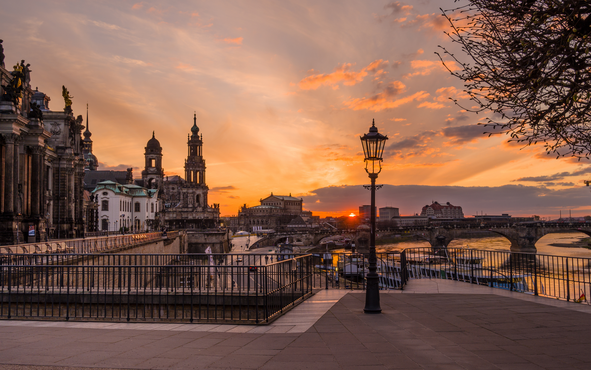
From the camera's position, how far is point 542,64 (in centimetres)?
613

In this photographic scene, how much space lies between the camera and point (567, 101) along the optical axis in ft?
20.9

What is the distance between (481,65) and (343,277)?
10191 millimetres

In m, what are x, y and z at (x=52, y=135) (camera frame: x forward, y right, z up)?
(43.94, -25.72, 5.27)

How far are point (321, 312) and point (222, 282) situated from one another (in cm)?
269

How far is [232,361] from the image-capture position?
5672mm

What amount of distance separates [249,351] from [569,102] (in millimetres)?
6273

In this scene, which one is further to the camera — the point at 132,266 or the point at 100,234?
the point at 100,234

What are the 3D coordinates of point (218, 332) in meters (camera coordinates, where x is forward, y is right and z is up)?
(7.52, -1.39, -2.67)

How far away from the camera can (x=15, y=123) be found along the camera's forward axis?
1144 inches

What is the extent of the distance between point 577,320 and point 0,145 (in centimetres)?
3386

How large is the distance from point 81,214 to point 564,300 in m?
49.8

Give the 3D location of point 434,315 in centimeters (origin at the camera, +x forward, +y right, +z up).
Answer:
(874, 292, -275)

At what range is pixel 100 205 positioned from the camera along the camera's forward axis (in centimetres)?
7862

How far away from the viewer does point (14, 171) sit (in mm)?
30438

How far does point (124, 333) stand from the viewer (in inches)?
295

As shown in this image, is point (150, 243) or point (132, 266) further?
point (150, 243)

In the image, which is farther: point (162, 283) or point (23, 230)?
point (23, 230)

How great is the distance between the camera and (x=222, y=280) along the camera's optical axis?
10.4 m

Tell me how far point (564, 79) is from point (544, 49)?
2.00ft

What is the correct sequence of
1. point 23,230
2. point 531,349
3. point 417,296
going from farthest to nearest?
point 23,230 → point 417,296 → point 531,349

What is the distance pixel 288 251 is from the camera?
42.9 m

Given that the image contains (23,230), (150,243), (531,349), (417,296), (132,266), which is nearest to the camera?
(531,349)
